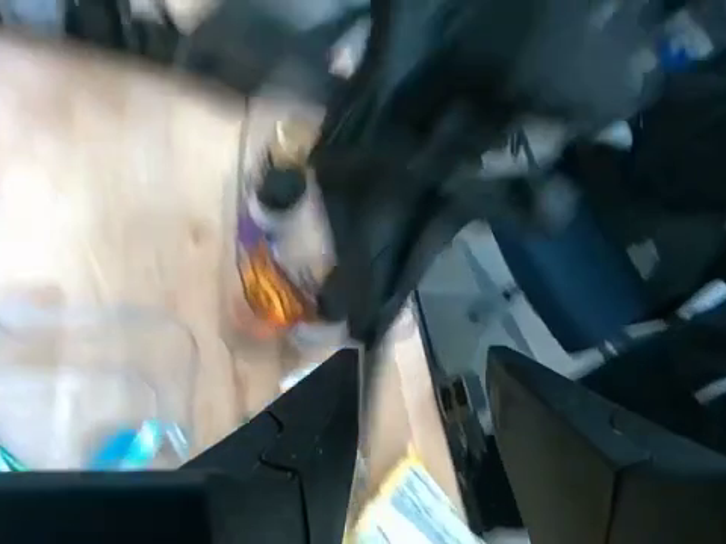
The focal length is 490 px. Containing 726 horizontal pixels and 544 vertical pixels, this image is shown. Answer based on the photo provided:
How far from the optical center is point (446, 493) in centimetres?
51.4

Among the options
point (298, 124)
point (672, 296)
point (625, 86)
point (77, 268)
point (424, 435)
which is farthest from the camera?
point (672, 296)

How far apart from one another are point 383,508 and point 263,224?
0.28m

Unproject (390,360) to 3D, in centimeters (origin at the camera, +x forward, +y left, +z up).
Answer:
(55.7, -3.2, -10.1)

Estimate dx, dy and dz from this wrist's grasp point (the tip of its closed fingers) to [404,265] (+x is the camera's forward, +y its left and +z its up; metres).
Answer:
(0.082, -0.004, 0.023)

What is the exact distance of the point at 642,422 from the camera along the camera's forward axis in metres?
0.07

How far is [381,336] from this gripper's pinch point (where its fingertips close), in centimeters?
8.7

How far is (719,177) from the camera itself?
123.2 cm

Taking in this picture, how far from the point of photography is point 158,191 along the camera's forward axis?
51.1 centimetres

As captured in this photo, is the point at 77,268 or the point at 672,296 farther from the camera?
the point at 672,296

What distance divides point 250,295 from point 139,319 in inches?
4.19

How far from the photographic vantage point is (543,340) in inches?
70.50

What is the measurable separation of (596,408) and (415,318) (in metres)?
0.53

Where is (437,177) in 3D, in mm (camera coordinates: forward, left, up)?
(186, -28, 36)

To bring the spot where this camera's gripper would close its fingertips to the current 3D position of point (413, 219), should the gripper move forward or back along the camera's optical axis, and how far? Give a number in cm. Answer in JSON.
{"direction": "forward", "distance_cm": 7.9}

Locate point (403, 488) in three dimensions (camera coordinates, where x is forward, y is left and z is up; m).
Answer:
(0.459, -0.038, -0.205)

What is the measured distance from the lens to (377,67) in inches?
6.70

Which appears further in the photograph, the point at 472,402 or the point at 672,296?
the point at 672,296

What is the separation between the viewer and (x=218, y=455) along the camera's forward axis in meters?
0.06

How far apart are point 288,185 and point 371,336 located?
284mm

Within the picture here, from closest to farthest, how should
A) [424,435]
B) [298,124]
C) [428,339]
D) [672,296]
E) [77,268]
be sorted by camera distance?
[77,268], [298,124], [424,435], [428,339], [672,296]

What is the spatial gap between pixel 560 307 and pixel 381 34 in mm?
1229

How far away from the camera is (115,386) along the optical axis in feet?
1.34

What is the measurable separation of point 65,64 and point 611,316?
1.32m

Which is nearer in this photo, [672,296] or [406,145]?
[406,145]

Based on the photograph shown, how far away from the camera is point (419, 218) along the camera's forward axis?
18.9 cm

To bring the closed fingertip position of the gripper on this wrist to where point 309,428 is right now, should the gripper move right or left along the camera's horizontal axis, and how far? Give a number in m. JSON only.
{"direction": "left", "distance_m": 0.020}
